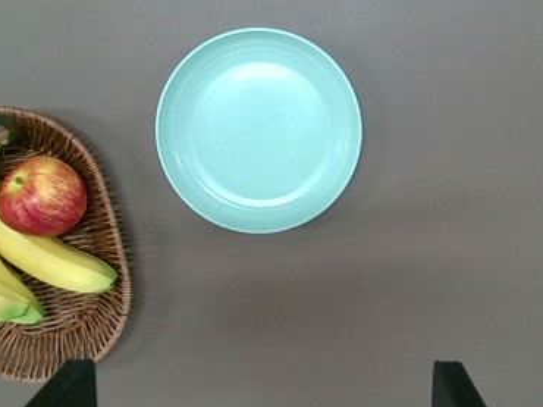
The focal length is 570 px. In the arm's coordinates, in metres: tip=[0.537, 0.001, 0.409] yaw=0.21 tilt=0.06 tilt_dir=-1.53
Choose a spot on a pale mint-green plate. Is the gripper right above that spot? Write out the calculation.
Pale mint-green plate: at (260, 128)
Going straight down, the gripper lands at: (296, 158)
Gap right in the image ~ -0.035 m
Gap up in the image ~ 0.031 m
Image right, in the arm's axes = (cos(yaw), sin(yaw)) = (cos(0.21), sin(0.21)) = (0.978, 0.208)
Image up, in the arm's axes = (-sin(yaw), cos(yaw)) = (-0.208, 0.978)
Move = gap right * image right + gap up * image up = -0.035 * (0.978, 0.208) + 0.031 * (-0.208, 0.978) = (-0.041, 0.023) m
Target = tip + move = (0.537, 0.001) + (-0.041, 0.023) = (0.496, 0.024) m
Distance to move = sqrt((-0.041)**2 + 0.023**2) = 0.047 m
Lined up (within 0.02 m)? 0.047 >= 0.02, so no
